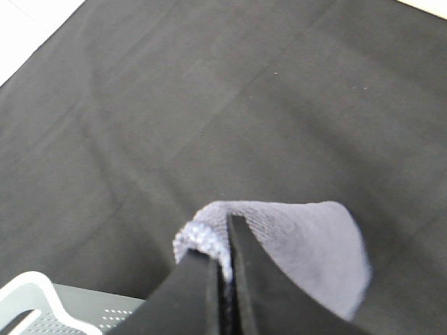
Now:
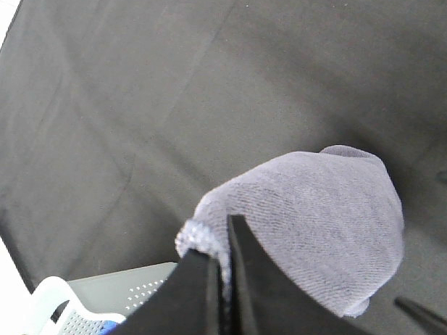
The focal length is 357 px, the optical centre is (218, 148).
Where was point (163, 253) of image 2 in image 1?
[135, 289]
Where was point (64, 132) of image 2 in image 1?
[63, 150]
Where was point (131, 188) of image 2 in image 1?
[120, 216]
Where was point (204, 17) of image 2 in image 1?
[233, 74]
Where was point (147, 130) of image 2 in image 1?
[152, 162]
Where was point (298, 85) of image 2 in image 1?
[311, 147]
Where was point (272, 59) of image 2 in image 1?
[291, 120]
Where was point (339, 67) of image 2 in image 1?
[352, 138]
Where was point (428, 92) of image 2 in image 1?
[432, 173]
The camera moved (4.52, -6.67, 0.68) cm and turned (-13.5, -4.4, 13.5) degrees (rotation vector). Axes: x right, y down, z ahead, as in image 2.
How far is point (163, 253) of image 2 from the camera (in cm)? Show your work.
Same point in image 1: (135, 289)
Lens distortion: small
Corrected for the turn = (135, 289) rotated by (13.5, 4.4, -13.5) degrees = (191, 209)
Shift in y = 209 - 253 = -44 px
Pixels from centre = 209 - 148 = 61 px
Depth = (focal length * move down - pixels from centre * move ahead) / shift = (357 * (-6.67) - 61 * 0.68) / (-44) = (-2381.19 - 41.48) / (-44) = -2422.67 / (-44) = 55.1 cm
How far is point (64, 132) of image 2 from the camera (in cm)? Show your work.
Same point in image 1: (63, 150)
Lens distortion: small
Corrected for the turn = (63, 150) rotated by (13.5, 4.4, -13.5) degrees = (87, 99)
Shift in y = 99 - 132 = -33 px
Pixels from centre = 99 - 148 = -49 px
Depth = (focal length * move down - pixels from centre * move ahead) / shift = (357 * (-6.67) - (-49) * 0.68) / (-33) = (-2381.19 - (-33.32)) / (-33) = -2347.87 / (-33) = 71.1 cm
